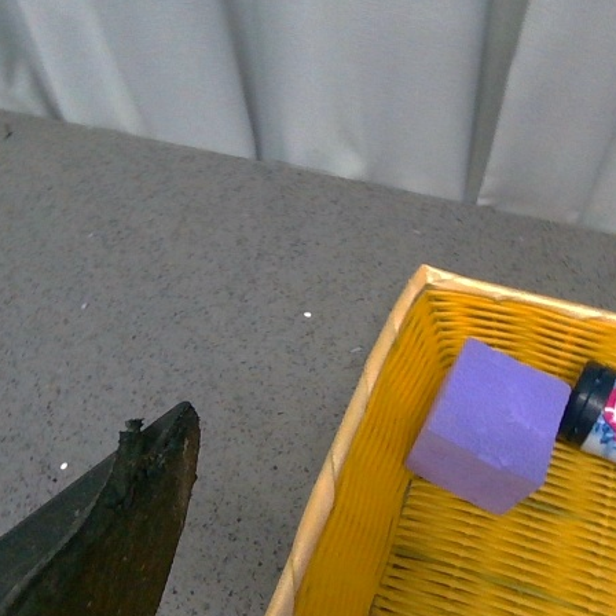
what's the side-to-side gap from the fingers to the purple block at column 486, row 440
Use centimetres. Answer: right 4.3
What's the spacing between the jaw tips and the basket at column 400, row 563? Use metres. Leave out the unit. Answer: 0.211
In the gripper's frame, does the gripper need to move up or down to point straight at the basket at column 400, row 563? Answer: down
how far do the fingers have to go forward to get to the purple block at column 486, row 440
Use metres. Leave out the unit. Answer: 0.113
